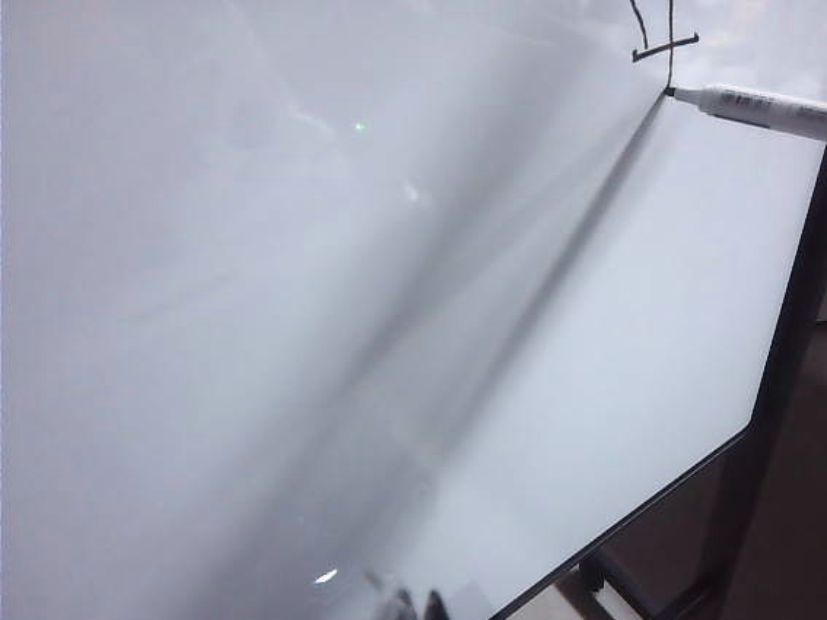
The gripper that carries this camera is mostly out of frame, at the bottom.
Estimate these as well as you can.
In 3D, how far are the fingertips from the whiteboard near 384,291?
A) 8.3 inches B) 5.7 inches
A
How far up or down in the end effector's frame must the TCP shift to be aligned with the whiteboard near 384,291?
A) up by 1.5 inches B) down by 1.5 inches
B
